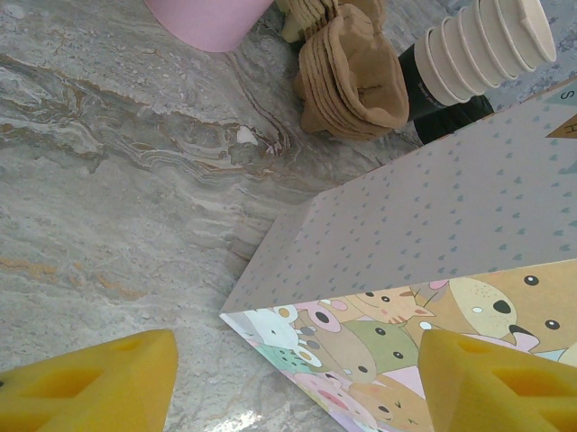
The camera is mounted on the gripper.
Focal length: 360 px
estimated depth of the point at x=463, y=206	15.1 centimeters.
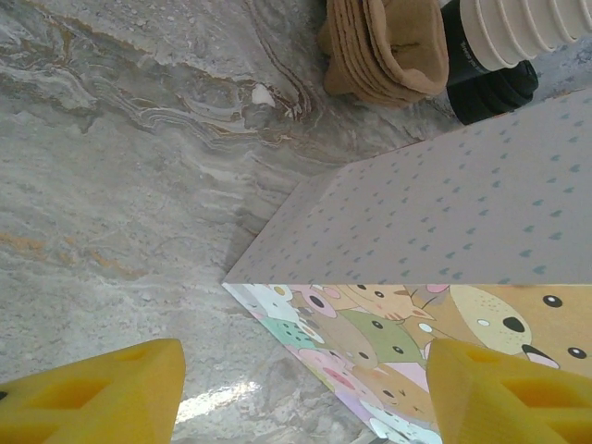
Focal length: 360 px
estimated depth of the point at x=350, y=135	34.9 centimeters.
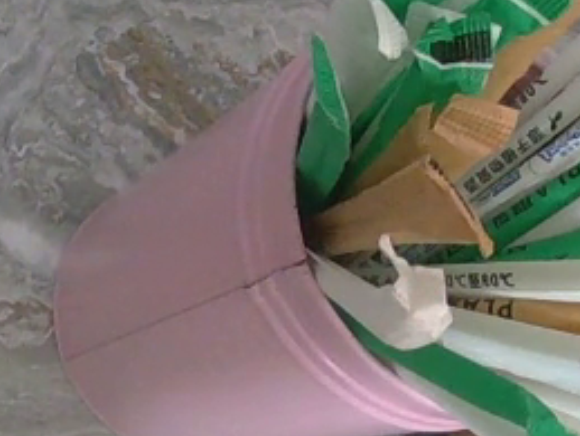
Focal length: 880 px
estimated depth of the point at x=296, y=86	19.7 centimeters.
